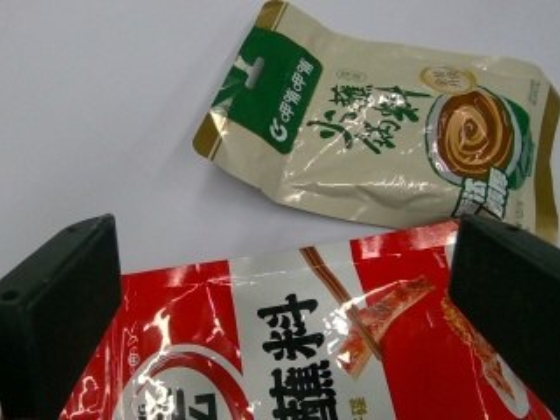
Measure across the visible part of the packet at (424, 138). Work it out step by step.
True span ≈ 17.3 cm
Opposite edges: (221, 88), (550, 169)
Apparent span = sqrt((550 - 221)^2 + (169 - 88)^2) = 339 px
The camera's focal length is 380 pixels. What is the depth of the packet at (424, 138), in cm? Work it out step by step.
Depth = focal length * true span / apparent span = 380 * 17.3 / 339 = 19.4 cm
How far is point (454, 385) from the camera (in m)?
0.144
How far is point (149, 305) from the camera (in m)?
0.178
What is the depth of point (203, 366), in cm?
16.6
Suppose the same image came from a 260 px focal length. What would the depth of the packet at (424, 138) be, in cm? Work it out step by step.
Depth = focal length * true span / apparent span = 260 * 17.3 / 339 = 13.3 cm
